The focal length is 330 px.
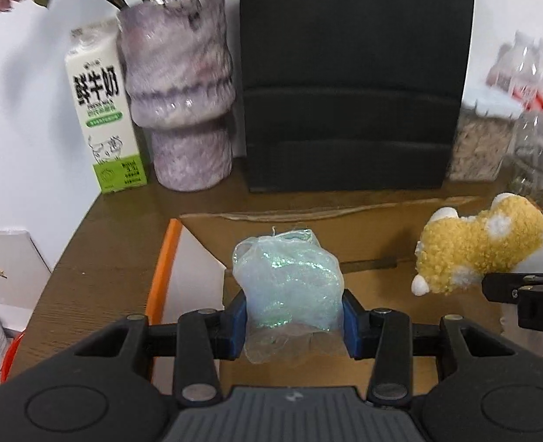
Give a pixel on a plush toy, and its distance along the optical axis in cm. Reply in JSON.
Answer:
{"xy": [479, 250], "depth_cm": 17.8}

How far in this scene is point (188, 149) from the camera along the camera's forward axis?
379 millimetres

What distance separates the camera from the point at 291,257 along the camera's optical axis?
136mm

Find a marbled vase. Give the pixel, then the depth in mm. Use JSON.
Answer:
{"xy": [179, 95], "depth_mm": 321}

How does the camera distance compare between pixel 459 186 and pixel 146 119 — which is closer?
pixel 146 119

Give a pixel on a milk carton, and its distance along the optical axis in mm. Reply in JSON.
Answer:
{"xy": [102, 108], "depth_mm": 355}

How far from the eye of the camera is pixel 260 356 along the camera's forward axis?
0.129m

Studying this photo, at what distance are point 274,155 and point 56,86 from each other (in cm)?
39.4

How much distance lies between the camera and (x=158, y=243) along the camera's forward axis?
1.117 feet

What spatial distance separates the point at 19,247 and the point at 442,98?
0.928m

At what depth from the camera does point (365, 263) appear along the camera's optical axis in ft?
0.957

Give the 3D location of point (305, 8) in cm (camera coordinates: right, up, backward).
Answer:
(3.0, 21.4, -27.6)

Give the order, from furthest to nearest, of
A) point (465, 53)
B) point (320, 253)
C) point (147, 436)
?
point (465, 53)
point (320, 253)
point (147, 436)

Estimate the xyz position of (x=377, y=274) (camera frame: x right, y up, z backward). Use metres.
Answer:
(0.097, -0.049, -0.286)

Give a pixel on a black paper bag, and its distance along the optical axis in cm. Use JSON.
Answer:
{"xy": [355, 64], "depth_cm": 31.0}

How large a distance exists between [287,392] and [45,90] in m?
0.592

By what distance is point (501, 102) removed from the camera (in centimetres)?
32.3

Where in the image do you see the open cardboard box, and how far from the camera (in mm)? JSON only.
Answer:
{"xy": [168, 274], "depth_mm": 210}

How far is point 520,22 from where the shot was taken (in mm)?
324

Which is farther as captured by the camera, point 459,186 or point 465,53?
point 459,186

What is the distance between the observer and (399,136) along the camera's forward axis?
0.356m

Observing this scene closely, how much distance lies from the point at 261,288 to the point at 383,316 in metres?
0.051
